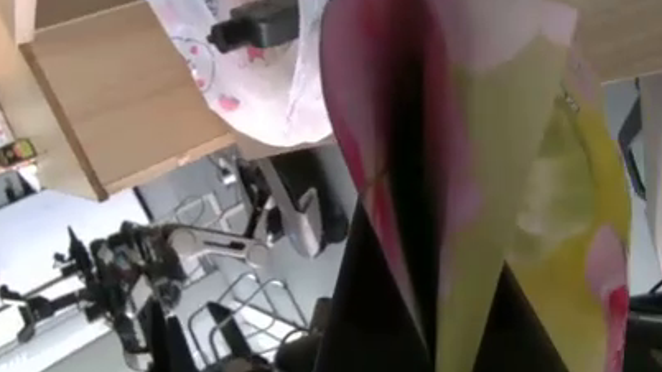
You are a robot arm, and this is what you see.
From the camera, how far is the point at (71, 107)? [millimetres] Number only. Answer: 922
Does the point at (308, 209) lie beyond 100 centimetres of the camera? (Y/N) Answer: Y
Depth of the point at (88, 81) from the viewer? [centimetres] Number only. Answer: 93.2
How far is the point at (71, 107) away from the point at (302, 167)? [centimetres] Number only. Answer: 142.2
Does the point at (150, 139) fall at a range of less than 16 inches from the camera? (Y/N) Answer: N
